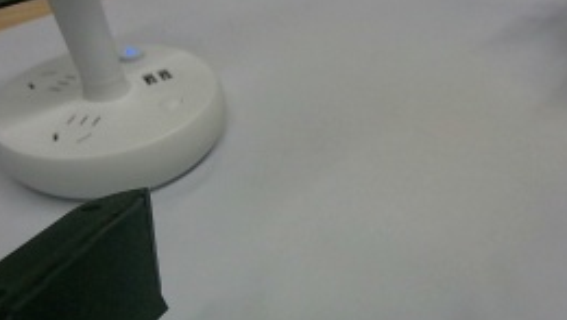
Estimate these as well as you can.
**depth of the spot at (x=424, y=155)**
25.8 cm

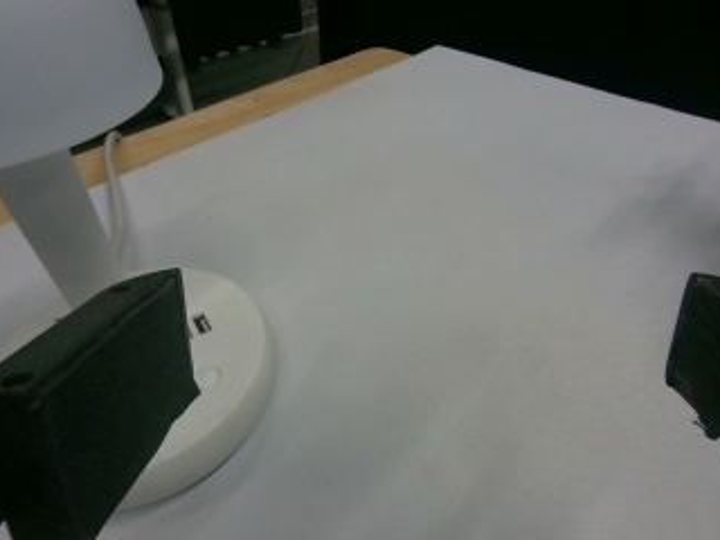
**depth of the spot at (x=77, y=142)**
11.8 cm

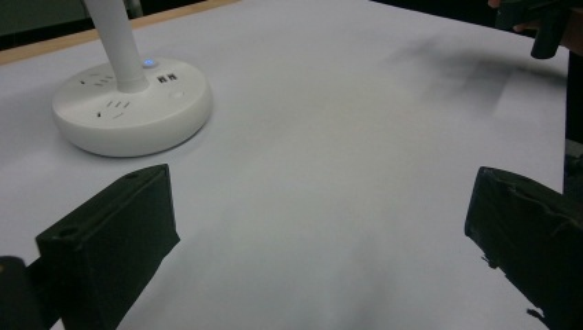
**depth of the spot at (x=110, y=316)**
6.3 cm

